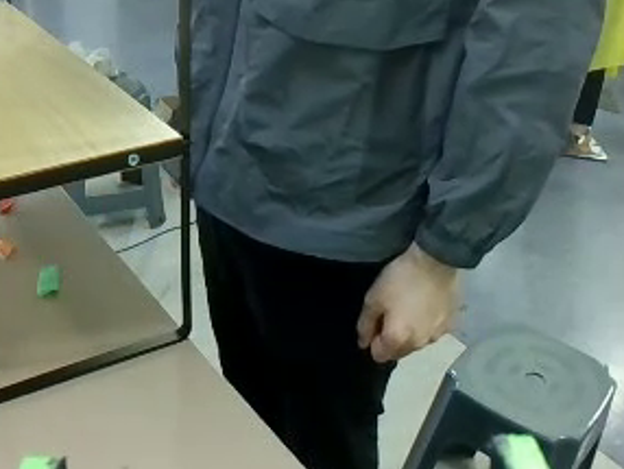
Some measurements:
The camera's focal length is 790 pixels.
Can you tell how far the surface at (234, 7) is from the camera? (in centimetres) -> Roughly 70.2 centimetres
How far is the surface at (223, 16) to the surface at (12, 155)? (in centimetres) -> Roughly 32.5 centimetres
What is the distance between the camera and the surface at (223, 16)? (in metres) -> Roughly 0.715 metres
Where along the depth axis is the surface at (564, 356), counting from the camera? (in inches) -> Roughly 51.5 inches
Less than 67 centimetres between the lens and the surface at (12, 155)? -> Yes
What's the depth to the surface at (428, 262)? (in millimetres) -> Roughly 658 millimetres
